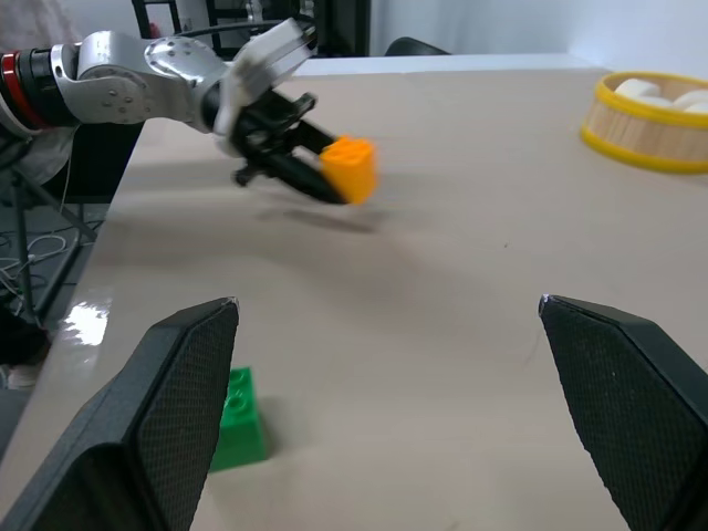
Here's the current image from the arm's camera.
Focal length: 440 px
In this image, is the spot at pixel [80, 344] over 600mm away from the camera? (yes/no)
No.

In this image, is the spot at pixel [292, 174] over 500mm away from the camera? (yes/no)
No.

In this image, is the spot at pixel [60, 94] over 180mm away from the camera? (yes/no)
Yes.

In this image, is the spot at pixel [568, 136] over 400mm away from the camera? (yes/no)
Yes.

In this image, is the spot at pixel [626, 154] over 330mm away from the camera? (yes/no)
Yes.

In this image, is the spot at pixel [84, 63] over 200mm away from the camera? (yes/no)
Yes.

